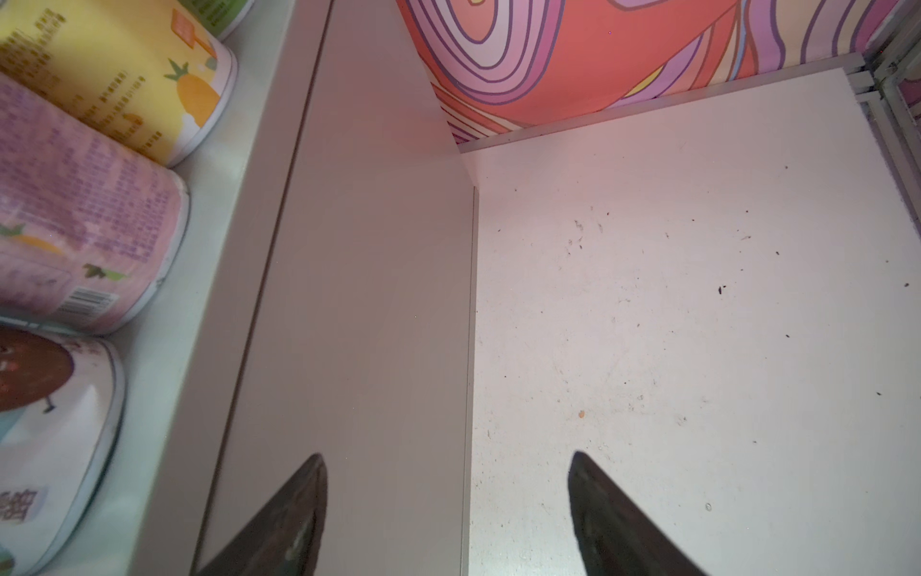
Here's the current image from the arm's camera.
**Question:** What tool-frame translation puts the tip on the pink-labelled can at (94, 207)? (Unit: cm) Count right and down and forward as positive.
**Answer:** -11.8, -6.1, 5.1

